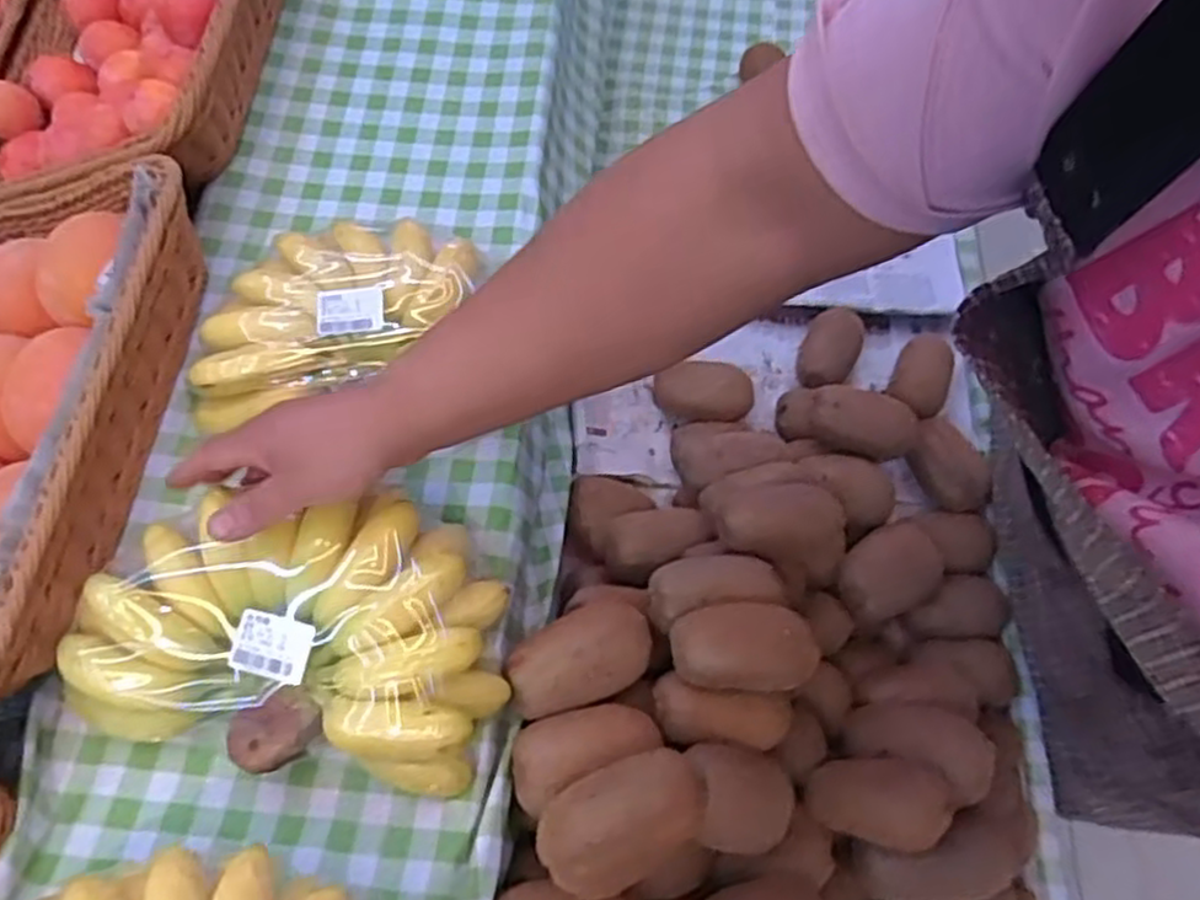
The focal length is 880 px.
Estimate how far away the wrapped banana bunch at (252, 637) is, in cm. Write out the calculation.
Edge pixels: (78, 603), (509, 686)
Physical span ≈ 22.7 cm
Span in the image = √((509 − 78)² + (686 − 603)²) = 439 px
Depth = focal length × physical span / span in the image = 880 × 22.7 / 439 = 45.5 cm
